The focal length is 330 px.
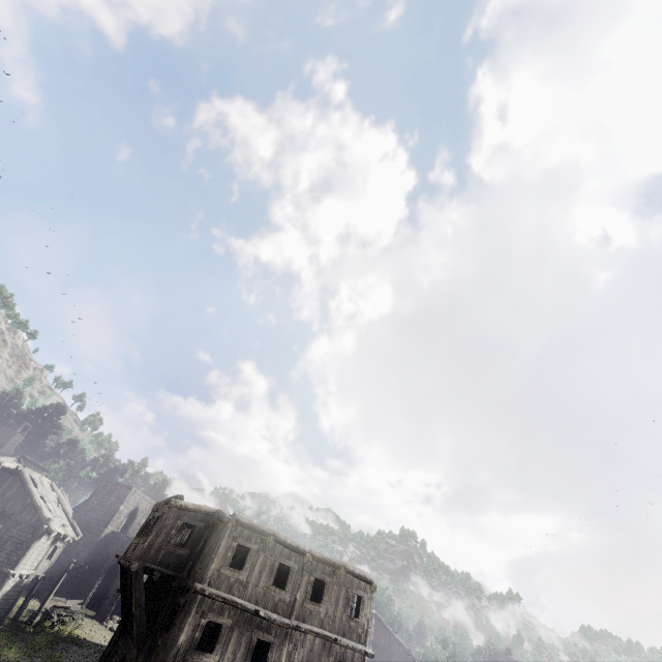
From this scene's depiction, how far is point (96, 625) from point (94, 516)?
10479 millimetres

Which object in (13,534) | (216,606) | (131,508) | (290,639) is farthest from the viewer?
(131,508)

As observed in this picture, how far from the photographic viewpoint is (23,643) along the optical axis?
22.6 metres

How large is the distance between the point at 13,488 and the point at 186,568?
21.8 m

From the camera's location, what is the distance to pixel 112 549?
36.2 metres

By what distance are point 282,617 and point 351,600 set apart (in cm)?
534

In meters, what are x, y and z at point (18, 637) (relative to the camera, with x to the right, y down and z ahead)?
(-21.73, 21.30, 22.98)

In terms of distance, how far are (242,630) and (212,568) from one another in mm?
2742

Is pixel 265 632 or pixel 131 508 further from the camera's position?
pixel 131 508

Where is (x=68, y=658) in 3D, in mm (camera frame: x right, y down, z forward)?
(-18332, 22888, 23141)

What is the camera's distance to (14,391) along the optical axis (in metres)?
73.8

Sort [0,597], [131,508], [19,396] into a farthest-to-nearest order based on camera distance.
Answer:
1. [19,396]
2. [131,508]
3. [0,597]

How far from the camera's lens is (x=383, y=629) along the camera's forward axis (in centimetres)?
4322

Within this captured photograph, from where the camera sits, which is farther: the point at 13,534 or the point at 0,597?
the point at 13,534

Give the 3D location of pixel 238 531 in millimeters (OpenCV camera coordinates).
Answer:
(-4329, 9358, 15477)

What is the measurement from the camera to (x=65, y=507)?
3011cm

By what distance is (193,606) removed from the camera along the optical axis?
43.3 ft

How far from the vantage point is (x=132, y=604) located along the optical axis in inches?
551

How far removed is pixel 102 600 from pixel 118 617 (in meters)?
3.25

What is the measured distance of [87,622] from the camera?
30.7 metres

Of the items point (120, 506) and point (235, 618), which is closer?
point (235, 618)

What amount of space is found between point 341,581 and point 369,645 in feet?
115

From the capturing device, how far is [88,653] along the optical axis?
25.2m
